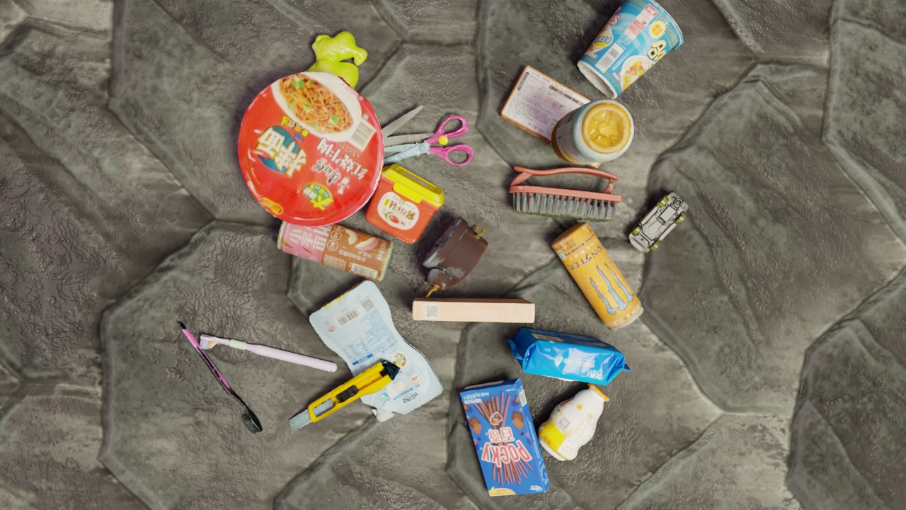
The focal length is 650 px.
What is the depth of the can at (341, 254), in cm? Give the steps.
Opposite edges: (279, 228), (389, 263)
True span parallel to the image plane ≈ 15.4 cm
Apparent span = √((389 − 279)² + (263 − 228)²) = 115 px
Distance from the camera = focal length × true span / apparent span = 650 × 15.4 / 115 = 87.0 cm
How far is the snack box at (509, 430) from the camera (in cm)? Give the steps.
Opposite edges: (489, 382), (520, 494)
True span parallel to the image plane ≈ 16.1 cm
Apparent span = √((520 − 489)² + (494 − 382)²) = 116 px
Distance from the camera = focal length × true span / apparent span = 650 × 16.1 / 116 = 90.2 cm
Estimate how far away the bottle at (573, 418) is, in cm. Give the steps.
Opposite edges: (600, 390), (548, 452)
True span parallel to the image plane ≈ 11.2 cm
Apparent span = √((600 − 548)² + (452 − 390)²) = 81 px
Distance from the camera = focal length × true span / apparent span = 650 × 11.2 / 81 = 89.9 cm
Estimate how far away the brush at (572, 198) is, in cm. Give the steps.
Opposite edges: (510, 184), (621, 199)
True span parallel to the image plane ≈ 15.1 cm
Apparent span = √((621 − 510)² + (199 − 184)²) = 112 px
Distance from the camera = focal length × true span / apparent span = 650 × 15.1 / 112 = 87.6 cm
